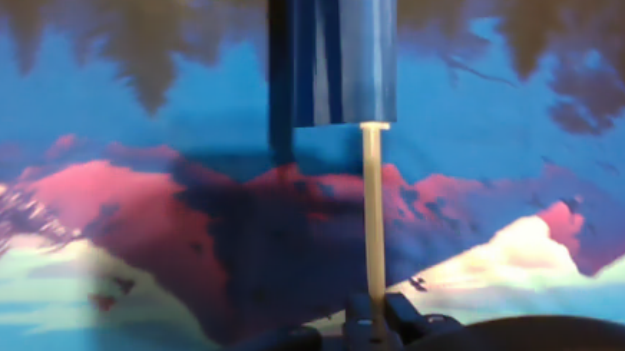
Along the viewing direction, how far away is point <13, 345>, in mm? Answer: 468
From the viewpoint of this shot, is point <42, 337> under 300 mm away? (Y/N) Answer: N
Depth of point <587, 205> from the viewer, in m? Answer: 0.53
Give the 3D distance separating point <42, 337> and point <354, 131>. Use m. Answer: 0.28
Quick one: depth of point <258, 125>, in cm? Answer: 47
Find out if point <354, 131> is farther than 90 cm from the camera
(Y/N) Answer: N
